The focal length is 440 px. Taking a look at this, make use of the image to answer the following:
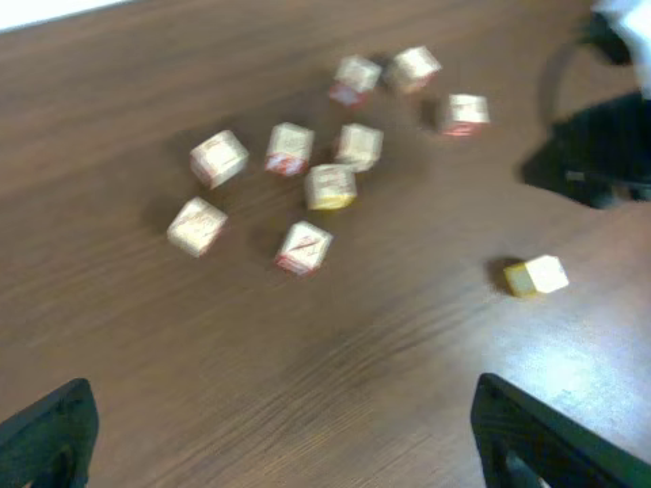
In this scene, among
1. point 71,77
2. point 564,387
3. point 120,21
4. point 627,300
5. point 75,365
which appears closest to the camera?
point 75,365

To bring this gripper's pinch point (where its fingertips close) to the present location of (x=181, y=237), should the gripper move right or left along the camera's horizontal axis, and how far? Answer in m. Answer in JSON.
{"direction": "left", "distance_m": 0.105}

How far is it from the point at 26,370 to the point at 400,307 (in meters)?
0.31

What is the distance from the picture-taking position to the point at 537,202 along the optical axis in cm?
49.2

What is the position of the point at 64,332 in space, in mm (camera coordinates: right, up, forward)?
(-198, -68, 317)

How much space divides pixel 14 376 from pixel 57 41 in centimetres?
29.2

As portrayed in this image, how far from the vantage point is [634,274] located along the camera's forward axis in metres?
0.50

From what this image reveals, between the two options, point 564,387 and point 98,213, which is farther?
point 564,387

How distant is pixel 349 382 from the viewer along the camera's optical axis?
374mm

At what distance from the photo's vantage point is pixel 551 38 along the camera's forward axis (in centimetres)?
57.6

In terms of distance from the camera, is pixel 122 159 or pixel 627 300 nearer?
pixel 122 159

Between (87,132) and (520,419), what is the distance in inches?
15.50

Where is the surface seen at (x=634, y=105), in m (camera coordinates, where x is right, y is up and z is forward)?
(0.185, 0.084, 0.280)

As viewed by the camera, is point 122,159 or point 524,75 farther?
point 524,75

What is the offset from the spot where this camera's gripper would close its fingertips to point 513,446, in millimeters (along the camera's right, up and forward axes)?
(43, -2, -14)

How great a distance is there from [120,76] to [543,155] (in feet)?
1.19

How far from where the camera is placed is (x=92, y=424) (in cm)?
9.0

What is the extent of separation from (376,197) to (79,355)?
0.29 meters

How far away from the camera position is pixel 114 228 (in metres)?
0.35

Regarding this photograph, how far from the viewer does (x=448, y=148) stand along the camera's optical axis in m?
0.48

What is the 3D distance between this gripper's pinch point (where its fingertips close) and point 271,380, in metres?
0.27

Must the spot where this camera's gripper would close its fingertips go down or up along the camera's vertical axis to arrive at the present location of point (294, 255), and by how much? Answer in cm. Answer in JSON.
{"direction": "up", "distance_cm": 2.5}

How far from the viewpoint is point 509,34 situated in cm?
55.5

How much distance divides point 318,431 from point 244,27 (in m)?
0.39

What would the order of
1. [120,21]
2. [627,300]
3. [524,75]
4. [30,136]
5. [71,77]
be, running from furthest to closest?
[524,75] > [627,300] > [120,21] > [71,77] > [30,136]

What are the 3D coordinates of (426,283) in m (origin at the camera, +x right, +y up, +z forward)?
(0.093, -0.038, 0.423)

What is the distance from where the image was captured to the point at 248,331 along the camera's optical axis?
360 millimetres
